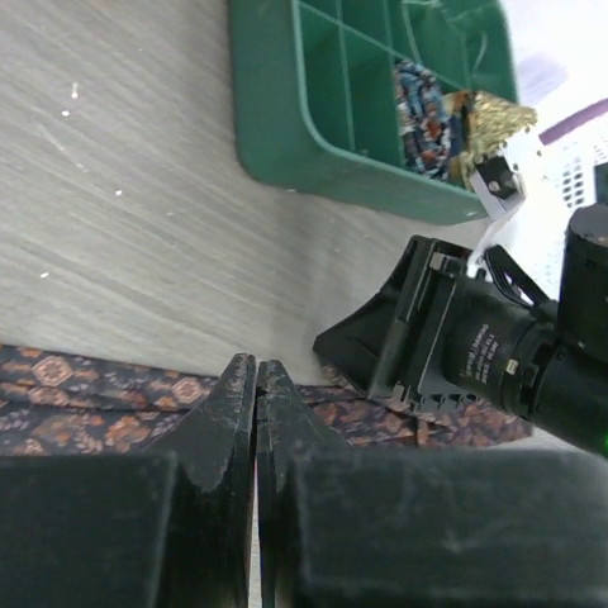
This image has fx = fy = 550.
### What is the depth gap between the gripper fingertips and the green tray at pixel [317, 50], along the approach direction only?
330 mm

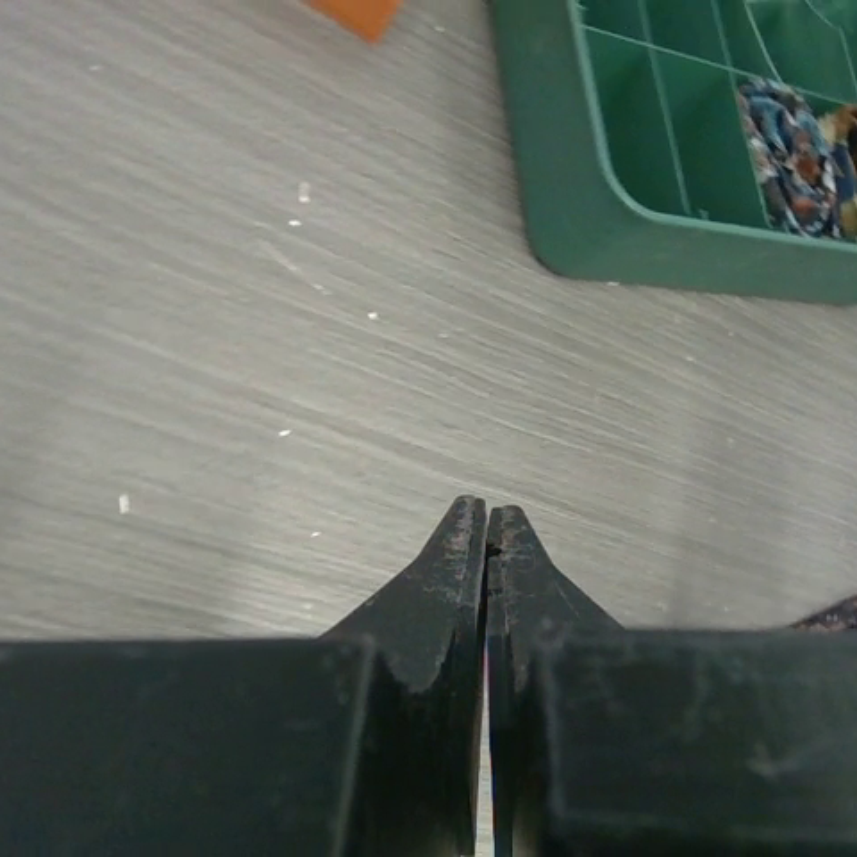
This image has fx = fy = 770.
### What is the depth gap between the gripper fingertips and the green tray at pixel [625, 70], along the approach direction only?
335 mm

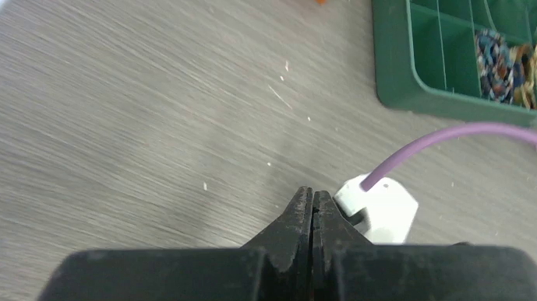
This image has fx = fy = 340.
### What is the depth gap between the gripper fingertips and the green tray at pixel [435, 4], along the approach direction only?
335 mm

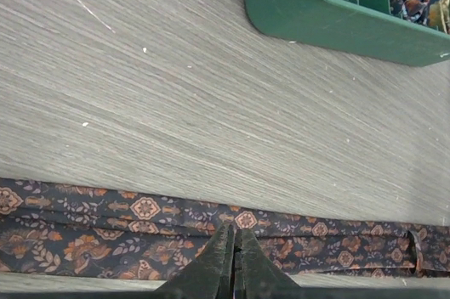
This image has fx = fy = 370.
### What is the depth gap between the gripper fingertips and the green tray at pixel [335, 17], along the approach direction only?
208 mm

